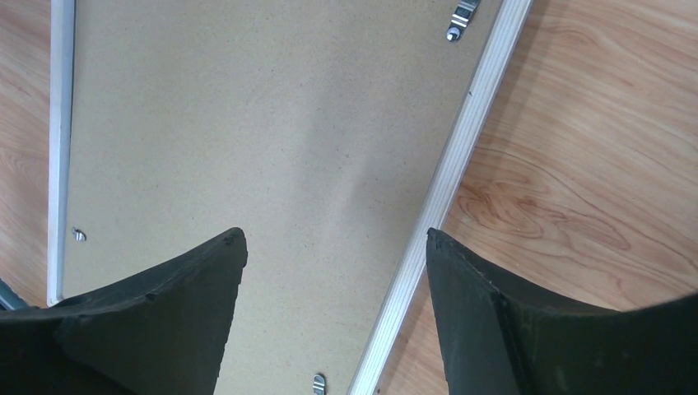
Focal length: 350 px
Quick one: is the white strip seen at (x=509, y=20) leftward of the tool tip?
No.
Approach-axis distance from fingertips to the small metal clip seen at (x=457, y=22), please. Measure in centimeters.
9.6
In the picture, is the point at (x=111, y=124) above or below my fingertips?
Above.
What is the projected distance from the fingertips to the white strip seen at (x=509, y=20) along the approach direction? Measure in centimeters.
8.7
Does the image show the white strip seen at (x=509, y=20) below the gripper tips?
No.
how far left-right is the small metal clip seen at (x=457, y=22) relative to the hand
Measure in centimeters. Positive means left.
-6.1
